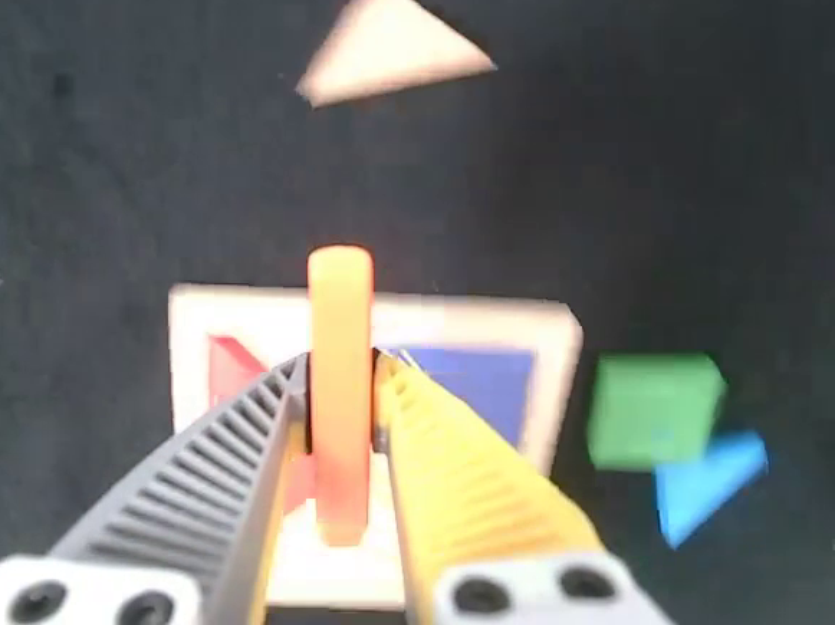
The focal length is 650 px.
**Question:** In camera terms, the target is the green square at (654, 401): what left/right, up/down and forward/back move should the light blue triangle at (693, 489) make to get there? Use cm.
**Answer:** left: 2.1, up: 3.3 and back: 1.7

**Question:** Is the green square too wide for a parallel gripper with a 1.7 cm stroke?
**Answer:** yes

